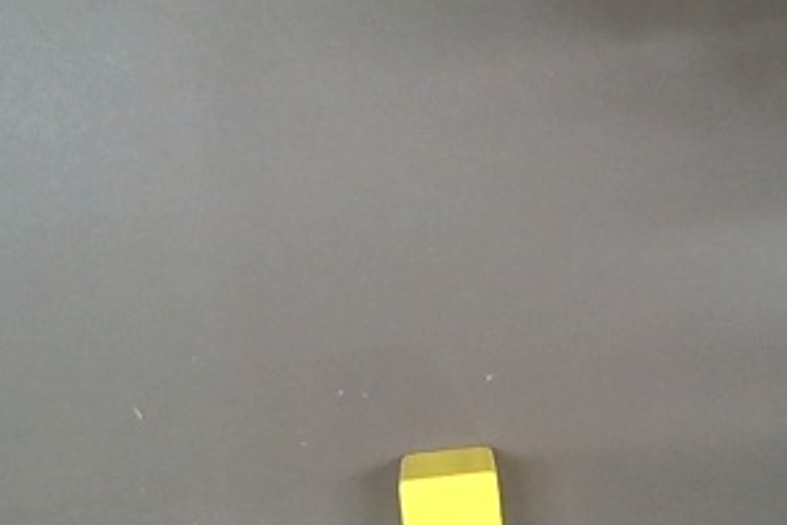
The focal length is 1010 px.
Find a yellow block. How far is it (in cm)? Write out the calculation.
Location: (446, 487)
Edges: (401, 515), (501, 505)
Size in pixels = √((501 - 401)² + (515 - 505)²) = 100 px
True size ≈ 5.0 cm
Distance from the camera = focal length · true size / size in pixels = 1010 · 5.0 / 100 = 50.5 cm
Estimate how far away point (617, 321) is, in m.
0.54
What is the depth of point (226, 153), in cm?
53.0
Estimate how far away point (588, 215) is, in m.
0.53
